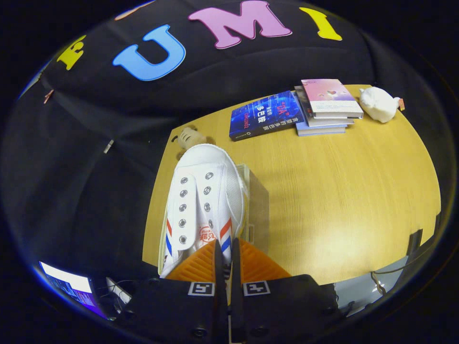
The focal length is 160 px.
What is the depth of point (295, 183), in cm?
38.8
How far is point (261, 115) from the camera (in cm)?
49.3
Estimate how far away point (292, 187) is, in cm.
38.7
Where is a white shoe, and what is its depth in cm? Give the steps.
Pixel: (204, 208)
Edge pixels: (166, 209), (243, 215)
Apparent size = √((243 - 166)² + (215 - 209)²) = 77 px
True size ≈ 7.7 cm
Distance from the camera = focal length × true size / apparent size = 160 × 7.7 / 77 = 16.0 cm
